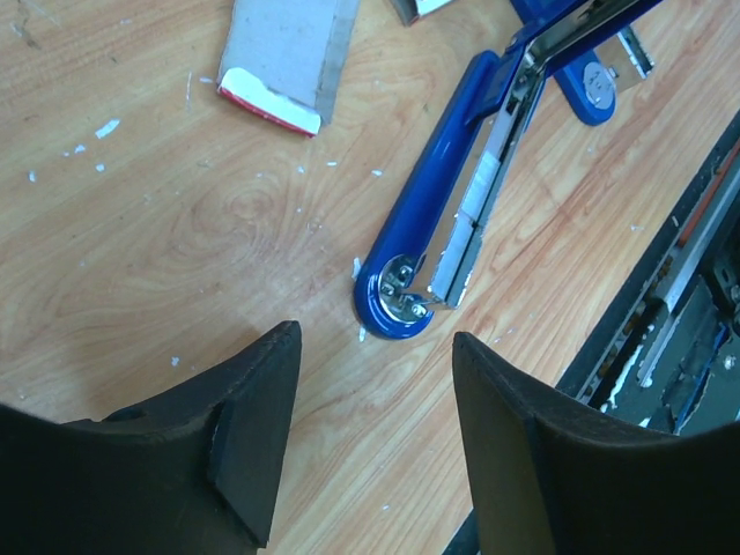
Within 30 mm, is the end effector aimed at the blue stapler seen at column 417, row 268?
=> yep
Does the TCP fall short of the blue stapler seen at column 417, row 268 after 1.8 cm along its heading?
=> yep
